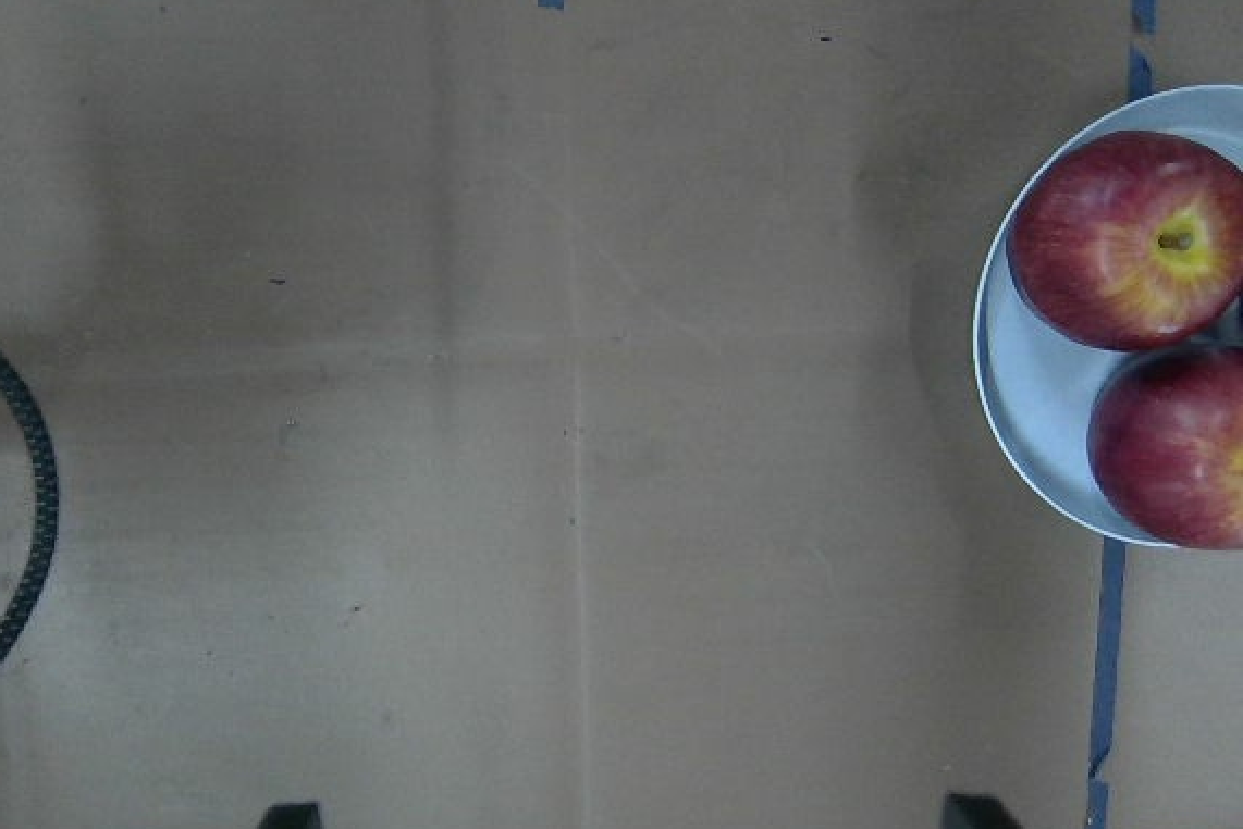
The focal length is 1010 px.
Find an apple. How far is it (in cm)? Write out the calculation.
Location: (1124, 246)
Endpoints: (1125, 131), (1125, 349)
Size in the image = 349 − 131 = 218 px
True size ≈ 7.7 cm
Depth = focal length × true size ÷ size in the image = 1010 × 7.7 ÷ 218 = 35.7 cm
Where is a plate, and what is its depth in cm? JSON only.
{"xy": [1041, 381], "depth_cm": 41.7}
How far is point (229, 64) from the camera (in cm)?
39.8
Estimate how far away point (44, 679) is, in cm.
44.1
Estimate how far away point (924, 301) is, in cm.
41.8
